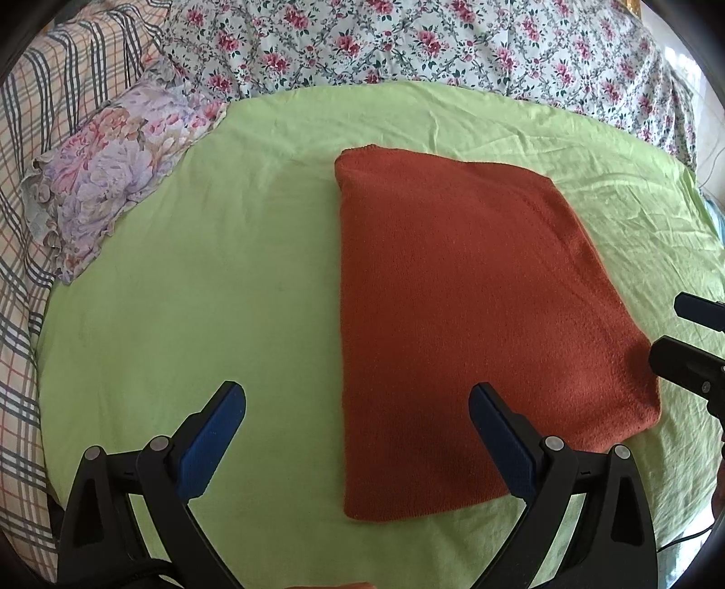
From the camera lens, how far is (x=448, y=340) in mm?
163

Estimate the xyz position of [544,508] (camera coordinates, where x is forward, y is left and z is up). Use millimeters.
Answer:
(40, -43, -47)

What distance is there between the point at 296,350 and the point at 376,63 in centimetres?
53.6

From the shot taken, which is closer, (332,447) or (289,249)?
(332,447)

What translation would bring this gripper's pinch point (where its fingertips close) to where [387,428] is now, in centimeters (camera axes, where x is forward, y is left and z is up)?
(1.7, -1.7, -3.6)

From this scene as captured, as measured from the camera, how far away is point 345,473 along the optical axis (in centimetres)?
14.7

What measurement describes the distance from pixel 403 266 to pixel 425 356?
0.216 feet

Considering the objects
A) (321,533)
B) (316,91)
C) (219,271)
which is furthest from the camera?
(316,91)

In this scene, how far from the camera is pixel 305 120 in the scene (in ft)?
1.305

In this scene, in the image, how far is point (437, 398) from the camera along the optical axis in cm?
14.9

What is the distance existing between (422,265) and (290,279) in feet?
0.373

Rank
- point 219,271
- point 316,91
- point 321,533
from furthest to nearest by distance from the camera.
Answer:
1. point 316,91
2. point 219,271
3. point 321,533

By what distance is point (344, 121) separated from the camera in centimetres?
37.9

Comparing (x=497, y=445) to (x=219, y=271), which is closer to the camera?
(x=497, y=445)

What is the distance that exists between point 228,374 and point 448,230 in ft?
0.664

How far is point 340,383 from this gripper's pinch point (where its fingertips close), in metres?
0.057

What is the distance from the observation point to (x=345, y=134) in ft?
1.186

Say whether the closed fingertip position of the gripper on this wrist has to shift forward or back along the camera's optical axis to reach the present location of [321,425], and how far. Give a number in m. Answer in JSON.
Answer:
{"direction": "forward", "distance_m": 0.038}

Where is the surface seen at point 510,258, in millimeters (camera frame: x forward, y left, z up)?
(186, -114, 34)

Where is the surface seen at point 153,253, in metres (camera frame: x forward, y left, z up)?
(0.283, 0.261, 0.064)

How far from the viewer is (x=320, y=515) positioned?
0.436 ft

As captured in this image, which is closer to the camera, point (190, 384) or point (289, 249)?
point (190, 384)

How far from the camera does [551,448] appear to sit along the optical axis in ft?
0.200

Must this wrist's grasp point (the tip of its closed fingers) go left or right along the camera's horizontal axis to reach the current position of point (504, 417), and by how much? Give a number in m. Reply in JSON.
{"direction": "right", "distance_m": 0.050}

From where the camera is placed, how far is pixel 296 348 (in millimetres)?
202

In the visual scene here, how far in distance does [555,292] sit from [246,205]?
32.5 cm

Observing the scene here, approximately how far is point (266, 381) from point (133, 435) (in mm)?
140
